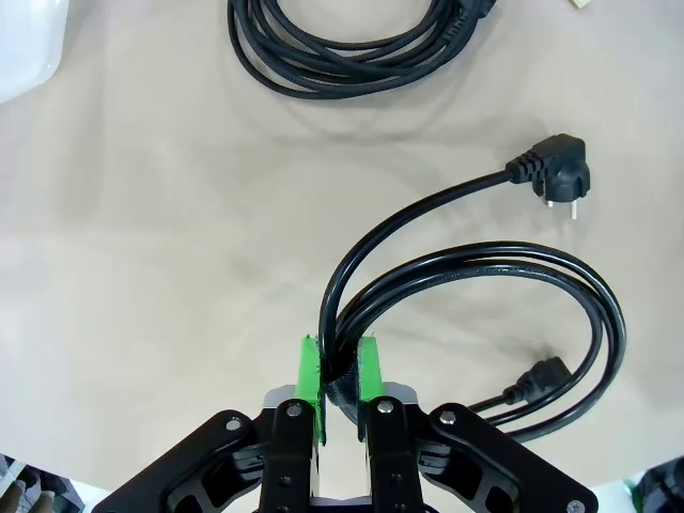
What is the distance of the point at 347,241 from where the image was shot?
0.226 metres

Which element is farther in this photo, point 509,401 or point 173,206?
point 509,401

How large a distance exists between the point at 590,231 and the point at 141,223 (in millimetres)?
294

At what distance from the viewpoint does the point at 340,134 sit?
0.680 feet

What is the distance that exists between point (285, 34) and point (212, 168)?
8.8 cm

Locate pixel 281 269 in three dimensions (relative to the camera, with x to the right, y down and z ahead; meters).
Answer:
(-0.035, 0.003, 0.232)

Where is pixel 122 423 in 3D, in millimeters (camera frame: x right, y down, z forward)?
(-186, 135, 275)

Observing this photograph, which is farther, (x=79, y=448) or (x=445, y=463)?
(x=79, y=448)

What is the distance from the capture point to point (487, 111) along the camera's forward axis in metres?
0.202

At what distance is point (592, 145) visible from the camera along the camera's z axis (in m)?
0.205

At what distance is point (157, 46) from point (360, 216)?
163 millimetres

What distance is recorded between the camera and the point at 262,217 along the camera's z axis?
222mm

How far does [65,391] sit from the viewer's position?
0.879 feet

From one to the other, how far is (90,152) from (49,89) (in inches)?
2.48

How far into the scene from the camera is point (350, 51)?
0.626ft

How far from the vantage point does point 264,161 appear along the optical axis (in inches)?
8.35

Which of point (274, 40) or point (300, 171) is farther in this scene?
point (300, 171)
